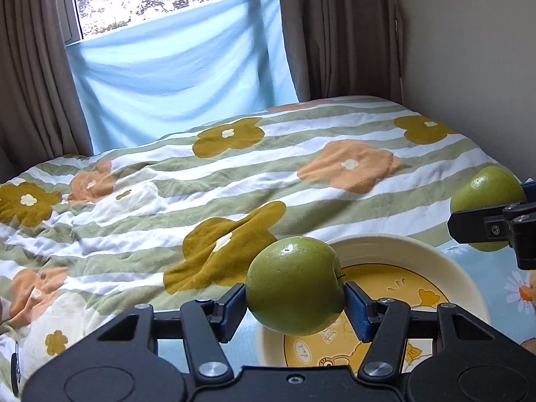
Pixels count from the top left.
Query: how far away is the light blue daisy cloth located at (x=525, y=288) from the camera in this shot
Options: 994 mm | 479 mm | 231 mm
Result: 231 mm
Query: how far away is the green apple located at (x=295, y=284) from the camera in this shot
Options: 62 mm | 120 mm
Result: 120 mm
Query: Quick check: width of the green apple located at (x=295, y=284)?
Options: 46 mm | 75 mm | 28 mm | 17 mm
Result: 46 mm
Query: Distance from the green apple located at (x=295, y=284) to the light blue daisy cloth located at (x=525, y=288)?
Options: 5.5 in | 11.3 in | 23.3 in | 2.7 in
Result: 11.3 in
